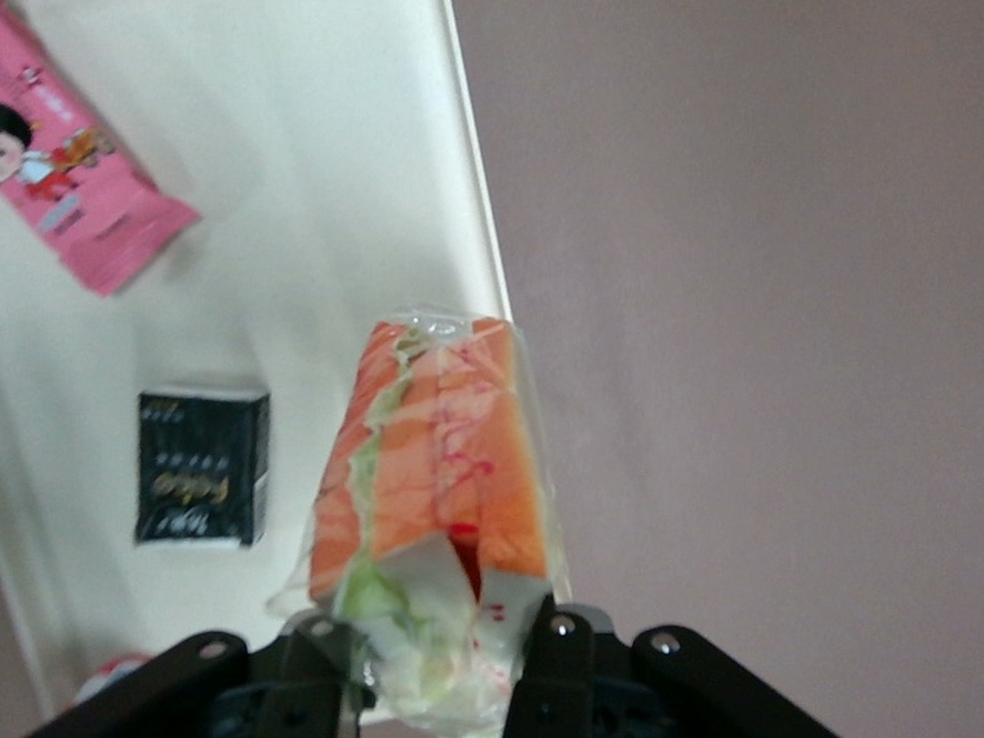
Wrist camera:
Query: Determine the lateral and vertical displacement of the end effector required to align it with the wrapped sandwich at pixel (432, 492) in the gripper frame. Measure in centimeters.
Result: left by 0.3 cm and up by 3.4 cm
